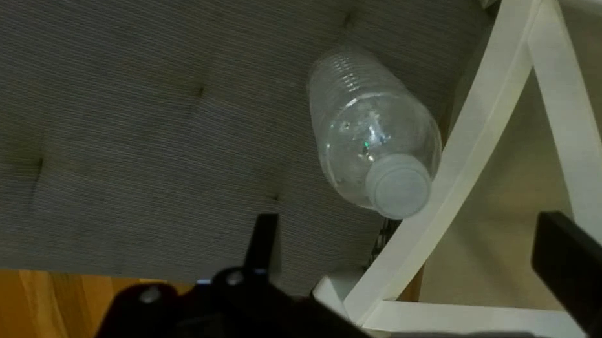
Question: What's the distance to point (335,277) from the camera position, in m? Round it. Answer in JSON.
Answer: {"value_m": 0.47}

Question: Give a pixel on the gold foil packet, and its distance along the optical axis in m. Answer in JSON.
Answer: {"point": null, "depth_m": null}

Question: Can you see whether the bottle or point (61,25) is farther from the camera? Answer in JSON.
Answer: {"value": "point (61,25)"}

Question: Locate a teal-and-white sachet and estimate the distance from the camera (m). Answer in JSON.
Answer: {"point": null, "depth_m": null}

